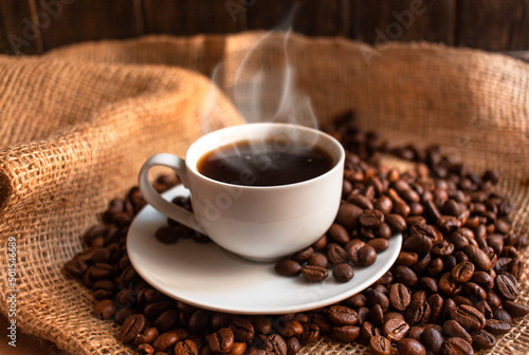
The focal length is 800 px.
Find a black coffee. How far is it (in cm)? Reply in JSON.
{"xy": [265, 163], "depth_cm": 34.3}
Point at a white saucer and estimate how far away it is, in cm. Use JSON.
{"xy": [235, 273], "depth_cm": 32.8}
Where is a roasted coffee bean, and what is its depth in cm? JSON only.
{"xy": [469, 317], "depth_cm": 31.1}
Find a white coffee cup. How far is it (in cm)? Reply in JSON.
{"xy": [253, 205], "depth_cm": 31.2}
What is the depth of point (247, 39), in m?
0.500
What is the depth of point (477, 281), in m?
0.325
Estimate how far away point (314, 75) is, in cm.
50.6
